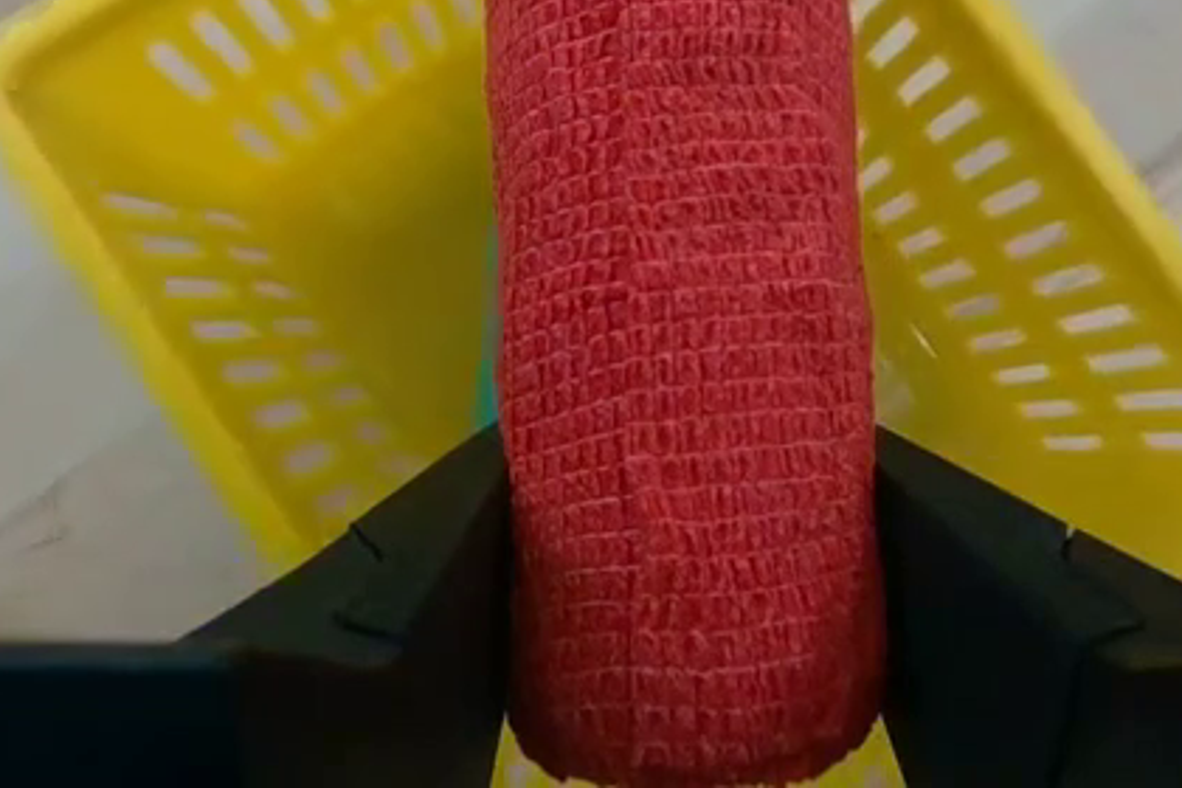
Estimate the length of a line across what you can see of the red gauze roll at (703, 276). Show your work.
Physical span ≈ 3.5 cm
Edge pixels: (501, 285), (861, 270)
Apparent span = √((861 − 501)² + (285 − 270)²) = 360 px
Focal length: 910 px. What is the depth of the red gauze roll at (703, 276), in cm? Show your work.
Depth = focal length × physical span ÷ apparent span = 910 × 3.5 ÷ 360 = 8.8 cm
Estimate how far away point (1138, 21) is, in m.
0.177
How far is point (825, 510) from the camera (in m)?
0.081
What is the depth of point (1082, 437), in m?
0.147
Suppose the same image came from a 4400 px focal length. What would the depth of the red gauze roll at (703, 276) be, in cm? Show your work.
Depth = focal length × physical span ÷ apparent span = 4400 × 3.5 ÷ 360 = 42.8 cm
